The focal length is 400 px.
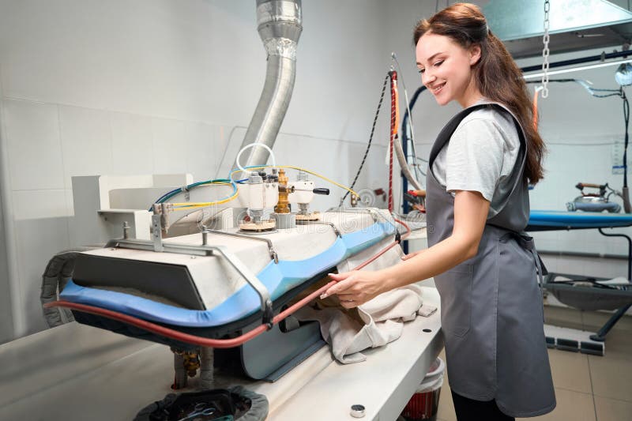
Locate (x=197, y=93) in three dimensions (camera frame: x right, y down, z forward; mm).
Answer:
(-522, -517, 1752)

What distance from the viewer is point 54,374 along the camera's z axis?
102 cm

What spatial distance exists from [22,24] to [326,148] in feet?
6.40

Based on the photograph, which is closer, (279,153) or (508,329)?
(508,329)

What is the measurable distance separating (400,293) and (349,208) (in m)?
0.33

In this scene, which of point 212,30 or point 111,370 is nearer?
point 111,370

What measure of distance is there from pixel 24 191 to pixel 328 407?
1033 millimetres

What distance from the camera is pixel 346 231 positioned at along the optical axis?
1156 mm

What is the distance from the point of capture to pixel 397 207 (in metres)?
4.00

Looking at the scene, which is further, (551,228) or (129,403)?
(551,228)

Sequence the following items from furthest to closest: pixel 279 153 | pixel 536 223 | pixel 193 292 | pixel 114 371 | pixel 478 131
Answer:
pixel 536 223, pixel 279 153, pixel 114 371, pixel 478 131, pixel 193 292

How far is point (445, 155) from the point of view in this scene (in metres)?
0.96

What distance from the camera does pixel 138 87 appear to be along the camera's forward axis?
1.49 metres

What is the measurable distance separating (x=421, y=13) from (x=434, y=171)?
11.5 feet

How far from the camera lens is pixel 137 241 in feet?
2.60

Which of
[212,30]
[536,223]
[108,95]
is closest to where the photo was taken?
[108,95]

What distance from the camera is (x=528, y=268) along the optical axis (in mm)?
973

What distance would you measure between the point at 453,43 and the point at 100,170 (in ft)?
3.78

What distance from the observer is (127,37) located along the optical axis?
1.45 metres

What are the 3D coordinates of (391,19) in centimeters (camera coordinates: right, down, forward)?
(76, -193, 401)

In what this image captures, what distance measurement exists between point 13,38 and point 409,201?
251 cm

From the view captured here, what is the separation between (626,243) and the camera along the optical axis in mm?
3285

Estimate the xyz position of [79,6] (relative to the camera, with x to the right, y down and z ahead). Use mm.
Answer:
(-772, -665, 1294)
